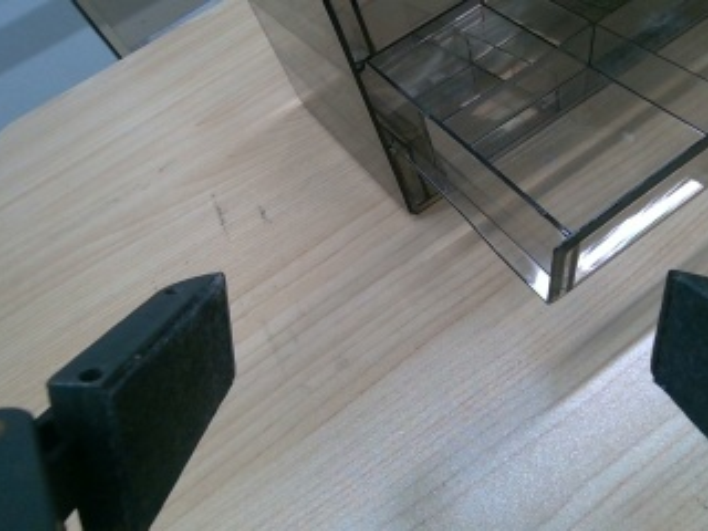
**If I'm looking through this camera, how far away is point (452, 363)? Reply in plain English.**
16.3 cm from the camera.

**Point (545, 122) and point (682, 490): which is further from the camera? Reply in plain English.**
I'd go with point (545, 122).

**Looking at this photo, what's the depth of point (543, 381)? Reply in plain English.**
Maybe 14.8 cm.

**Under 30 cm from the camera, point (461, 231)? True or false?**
true

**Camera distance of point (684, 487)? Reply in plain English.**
The camera is 11.9 cm from point (684, 487).

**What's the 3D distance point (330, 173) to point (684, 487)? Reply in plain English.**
19.2 cm

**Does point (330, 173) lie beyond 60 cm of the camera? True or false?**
false

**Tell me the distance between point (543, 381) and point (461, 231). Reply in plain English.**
Close to 7.1 cm.

